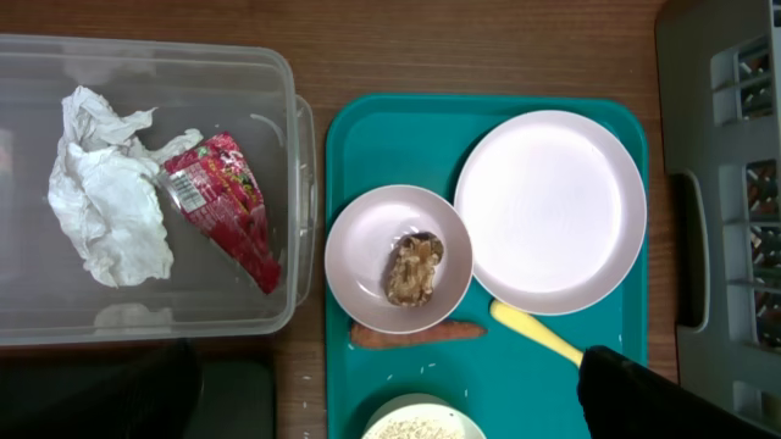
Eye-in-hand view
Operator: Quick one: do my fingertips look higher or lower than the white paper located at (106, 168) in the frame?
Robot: lower
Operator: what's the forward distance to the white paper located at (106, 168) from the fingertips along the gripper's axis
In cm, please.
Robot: 21.6
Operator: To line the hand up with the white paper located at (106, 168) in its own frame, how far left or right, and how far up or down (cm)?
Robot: left: 21.9 / down: 2.5
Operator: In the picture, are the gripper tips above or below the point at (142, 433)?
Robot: above
